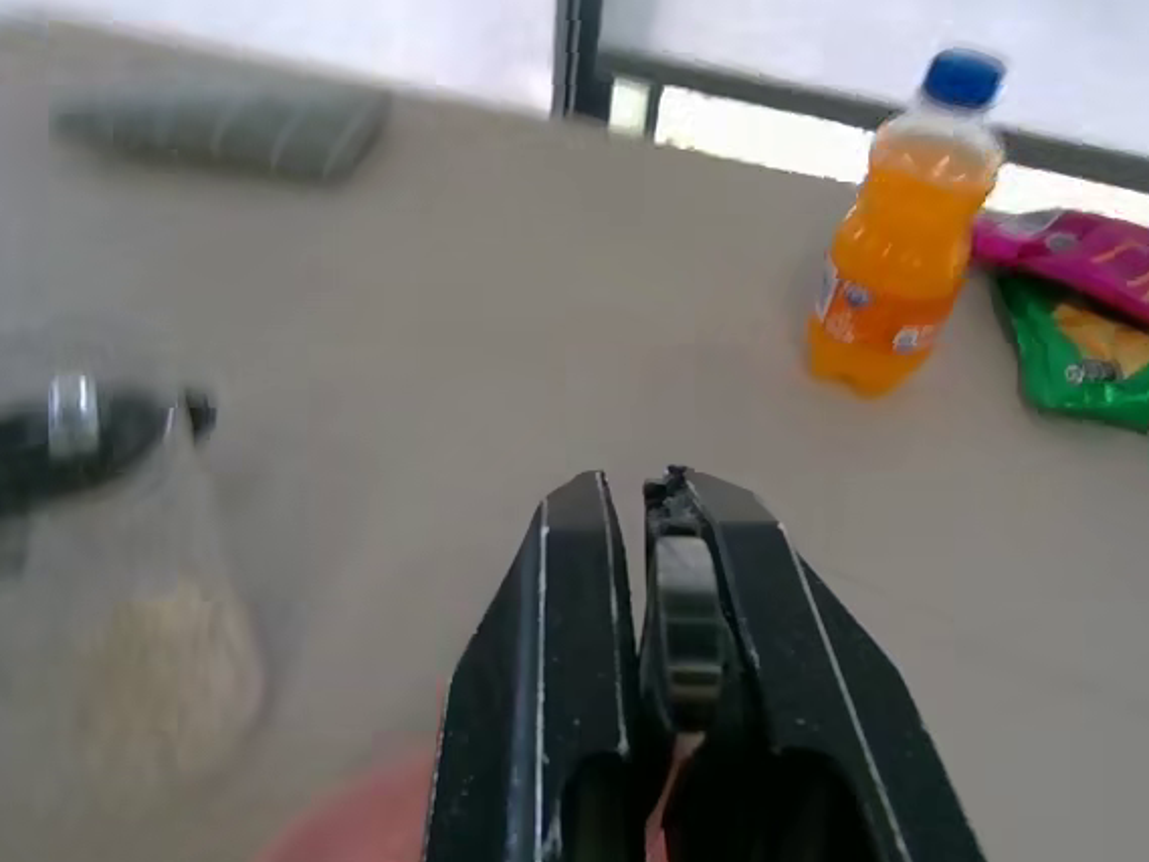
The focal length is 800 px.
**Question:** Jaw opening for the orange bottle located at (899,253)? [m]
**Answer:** My estimate is 0.055 m.

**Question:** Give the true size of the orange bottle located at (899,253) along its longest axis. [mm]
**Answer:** Approximately 158 mm.

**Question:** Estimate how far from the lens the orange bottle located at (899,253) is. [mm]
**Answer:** Around 356 mm.

